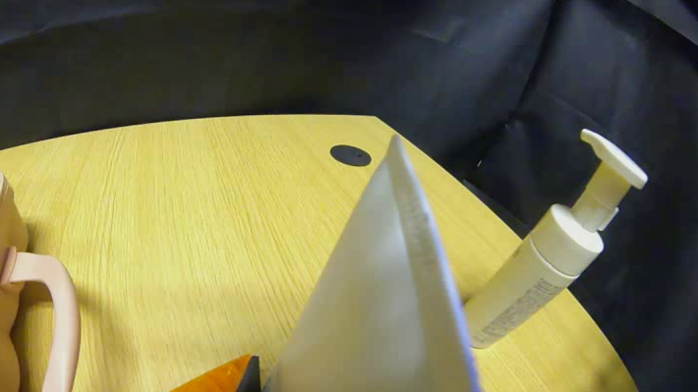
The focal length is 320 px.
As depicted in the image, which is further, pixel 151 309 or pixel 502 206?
pixel 502 206

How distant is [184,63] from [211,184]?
0.662ft

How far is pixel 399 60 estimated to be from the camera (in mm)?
486

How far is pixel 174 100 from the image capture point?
362 millimetres

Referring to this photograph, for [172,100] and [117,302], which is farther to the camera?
[172,100]

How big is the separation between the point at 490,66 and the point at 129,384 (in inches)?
26.99

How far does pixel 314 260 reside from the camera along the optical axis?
0.798 feet

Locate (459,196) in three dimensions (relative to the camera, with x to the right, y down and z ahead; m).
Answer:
(0.149, -0.003, 0.406)

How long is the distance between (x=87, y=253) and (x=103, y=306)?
5.8cm

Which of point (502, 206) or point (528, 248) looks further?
point (502, 206)

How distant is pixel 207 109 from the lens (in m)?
0.40

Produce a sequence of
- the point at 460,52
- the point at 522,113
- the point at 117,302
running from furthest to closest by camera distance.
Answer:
the point at 522,113 → the point at 460,52 → the point at 117,302

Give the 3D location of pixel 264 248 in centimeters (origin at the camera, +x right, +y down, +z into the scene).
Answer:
(-6.6, 4.6, 24.0)

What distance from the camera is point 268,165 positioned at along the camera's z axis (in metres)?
0.34

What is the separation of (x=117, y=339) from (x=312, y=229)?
187 mm

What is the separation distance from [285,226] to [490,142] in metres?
0.57

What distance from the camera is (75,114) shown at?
0.931 ft

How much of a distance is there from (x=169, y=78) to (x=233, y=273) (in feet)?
1.01

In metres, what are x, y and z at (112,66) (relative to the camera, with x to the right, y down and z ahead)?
(-0.279, -0.196, 0.275)

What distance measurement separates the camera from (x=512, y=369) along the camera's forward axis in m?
0.20

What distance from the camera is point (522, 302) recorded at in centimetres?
17.0

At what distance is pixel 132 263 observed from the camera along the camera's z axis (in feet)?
0.61

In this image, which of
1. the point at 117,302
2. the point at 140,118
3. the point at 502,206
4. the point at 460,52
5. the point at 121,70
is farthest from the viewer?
the point at 502,206
